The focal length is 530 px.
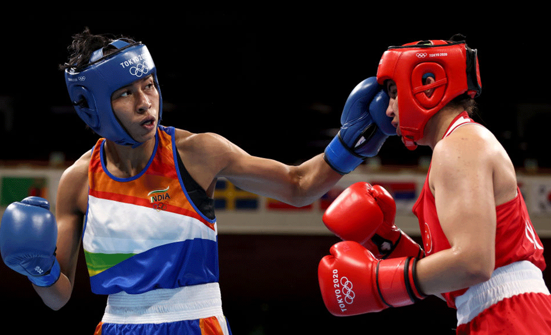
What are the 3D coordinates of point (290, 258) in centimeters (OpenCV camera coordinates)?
(17, 104, 608)

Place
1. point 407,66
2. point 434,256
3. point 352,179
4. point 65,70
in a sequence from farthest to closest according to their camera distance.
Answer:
1. point 352,179
2. point 65,70
3. point 407,66
4. point 434,256

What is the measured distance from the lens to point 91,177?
7.29 ft

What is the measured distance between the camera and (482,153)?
159 centimetres

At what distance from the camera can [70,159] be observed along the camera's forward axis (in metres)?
6.25

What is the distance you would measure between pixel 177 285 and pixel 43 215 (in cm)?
57

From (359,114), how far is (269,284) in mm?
4396

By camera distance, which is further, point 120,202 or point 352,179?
point 352,179

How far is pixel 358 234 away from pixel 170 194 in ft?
2.50

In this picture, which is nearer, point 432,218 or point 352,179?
point 432,218

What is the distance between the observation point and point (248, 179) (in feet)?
7.59

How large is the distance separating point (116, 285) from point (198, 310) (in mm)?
334

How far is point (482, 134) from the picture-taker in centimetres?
165

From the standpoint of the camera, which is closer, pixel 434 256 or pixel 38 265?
pixel 434 256

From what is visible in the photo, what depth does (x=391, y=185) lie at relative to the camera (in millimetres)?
5439

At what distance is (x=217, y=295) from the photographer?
2.12 meters

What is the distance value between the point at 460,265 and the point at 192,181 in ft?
3.65

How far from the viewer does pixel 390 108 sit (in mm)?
2036

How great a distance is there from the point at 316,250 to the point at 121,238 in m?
4.13

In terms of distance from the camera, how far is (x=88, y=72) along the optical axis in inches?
82.3

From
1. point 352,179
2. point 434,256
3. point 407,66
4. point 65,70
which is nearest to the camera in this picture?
point 434,256

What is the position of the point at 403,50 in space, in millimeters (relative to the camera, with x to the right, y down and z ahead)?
(457, -419, 1905)

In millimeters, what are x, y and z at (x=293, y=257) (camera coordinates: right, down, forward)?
(209, 1032, 6073)
